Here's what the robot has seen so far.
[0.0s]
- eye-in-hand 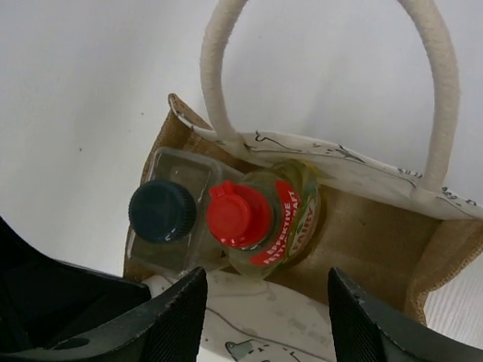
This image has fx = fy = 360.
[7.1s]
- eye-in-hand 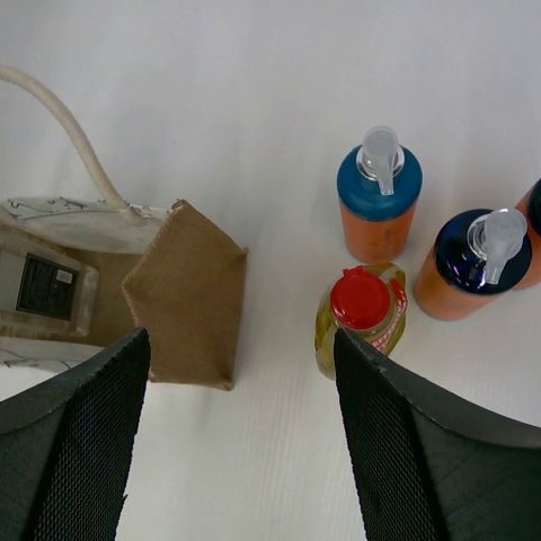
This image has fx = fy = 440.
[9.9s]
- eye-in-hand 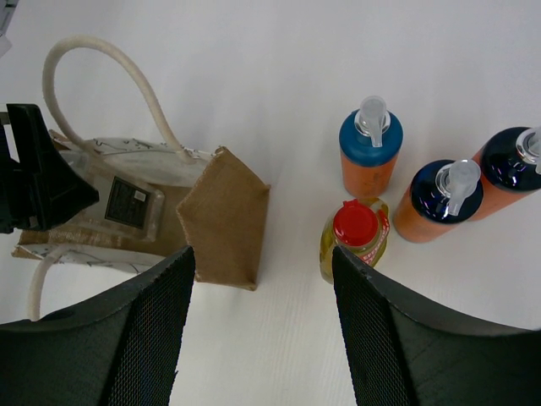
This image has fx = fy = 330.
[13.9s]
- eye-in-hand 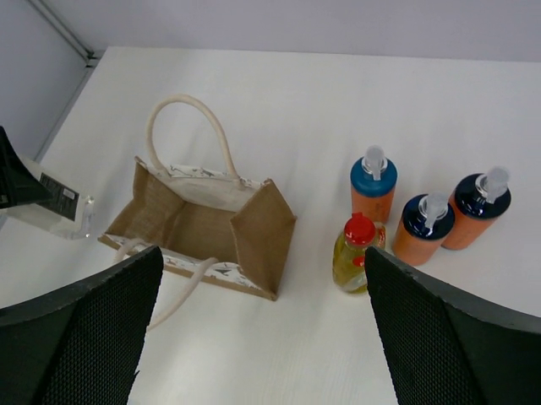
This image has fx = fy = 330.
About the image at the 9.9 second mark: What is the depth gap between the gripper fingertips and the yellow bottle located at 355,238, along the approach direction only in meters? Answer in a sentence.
The gripper's remaining advance to be level with the yellow bottle located at 355,238 is 0.039 m.

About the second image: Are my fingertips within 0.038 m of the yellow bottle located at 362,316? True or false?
False

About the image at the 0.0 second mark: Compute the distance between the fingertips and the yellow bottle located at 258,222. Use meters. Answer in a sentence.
The gap between the jaw tips and the yellow bottle located at 258,222 is about 0.027 m.

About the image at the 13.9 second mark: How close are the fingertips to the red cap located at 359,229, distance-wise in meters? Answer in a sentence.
The Euclidean distance from the gripper fingertips to the red cap located at 359,229 is 0.185 m.

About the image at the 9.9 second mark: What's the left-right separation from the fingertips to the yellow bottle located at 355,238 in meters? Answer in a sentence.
Compared with the fingertips, the yellow bottle located at 355,238 sits off to the side by 0.058 m right.

